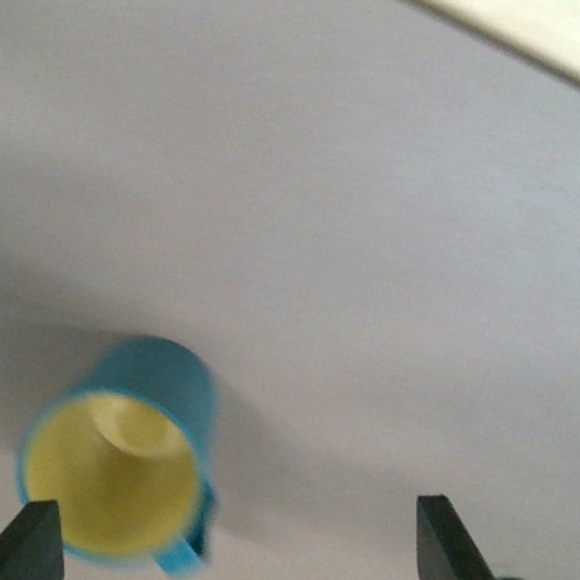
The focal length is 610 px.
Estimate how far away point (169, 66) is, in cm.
31.4
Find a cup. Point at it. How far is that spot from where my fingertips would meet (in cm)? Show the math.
Where the fingertips would meet: pixel (243, 505), depth ~ 16.4 cm
Cup: pixel (116, 473), depth ~ 32.6 cm
Ahead = object depth - fingertip depth = 32.6 - 16.4 = 16.2 cm
Right of the fingertips ~ -8.0 cm
Down from the fingertips ~ 4.2 cm
Straight-line distance = sqrt(ahead**2 + right**2 + down**2) = sqrt(16.2**2 + (-8.0)**2 + 4.2**2) = 18.5 cm
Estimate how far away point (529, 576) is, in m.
0.381
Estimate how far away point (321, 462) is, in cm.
36.3
